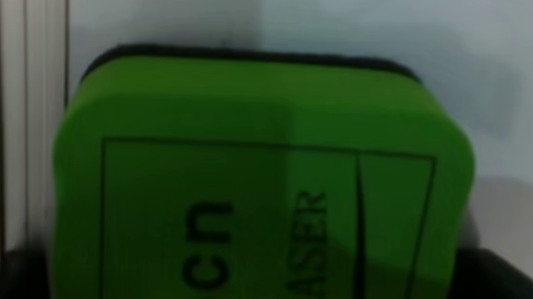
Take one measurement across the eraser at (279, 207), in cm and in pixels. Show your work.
True span ≈ 5.9 cm
Opposite edges: (55, 207), (463, 207)
Span in the image = 463 − 55 = 408 px
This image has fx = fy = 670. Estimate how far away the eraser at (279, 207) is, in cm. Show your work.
Distance from the camera = focal length × true span / span in the image = 670 × 5.9 / 408 = 9.7 cm
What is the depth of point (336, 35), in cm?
11.3
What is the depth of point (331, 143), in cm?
9.5
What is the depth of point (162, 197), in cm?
9.7
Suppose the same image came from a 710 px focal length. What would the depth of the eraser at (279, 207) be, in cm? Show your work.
Distance from the camera = focal length × true span / span in the image = 710 × 5.9 / 408 = 10.3 cm
